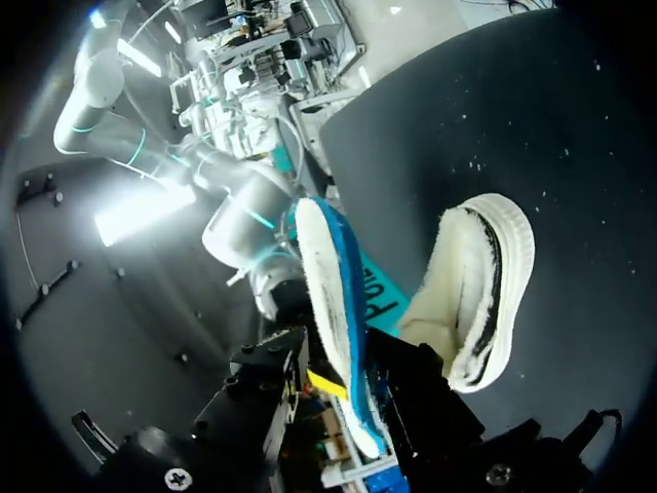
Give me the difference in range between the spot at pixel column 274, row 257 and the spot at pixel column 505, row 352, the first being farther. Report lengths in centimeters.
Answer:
20.3cm.
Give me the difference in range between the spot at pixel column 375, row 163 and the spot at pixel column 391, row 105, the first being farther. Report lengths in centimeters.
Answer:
12.8cm.
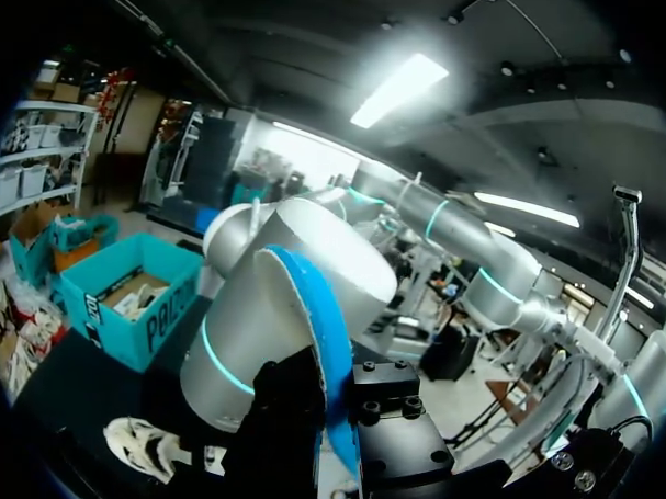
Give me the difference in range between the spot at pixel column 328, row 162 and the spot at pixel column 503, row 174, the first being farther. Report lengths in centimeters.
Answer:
138.6cm.
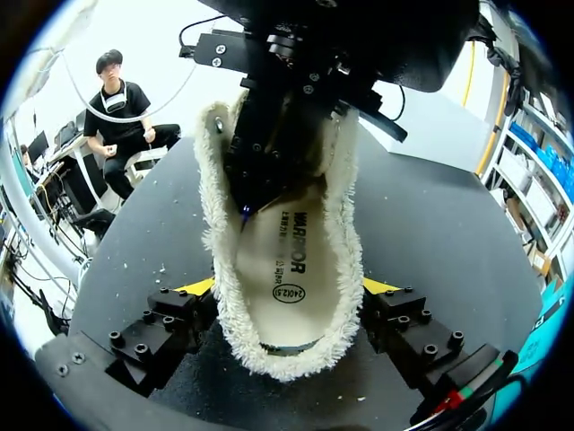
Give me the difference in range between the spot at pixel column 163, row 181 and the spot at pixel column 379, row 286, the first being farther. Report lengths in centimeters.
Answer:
11.8cm.
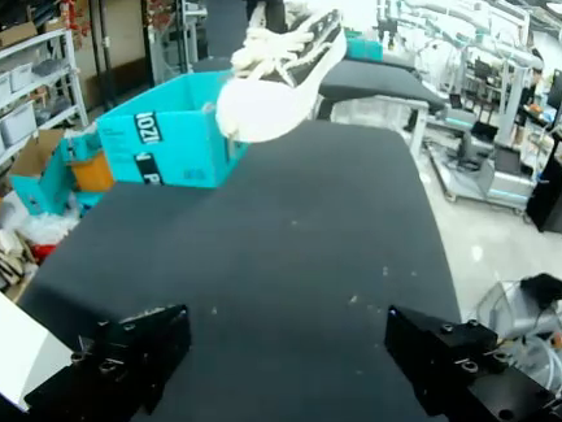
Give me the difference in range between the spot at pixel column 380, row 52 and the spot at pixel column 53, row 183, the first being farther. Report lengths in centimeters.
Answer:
106.3cm.
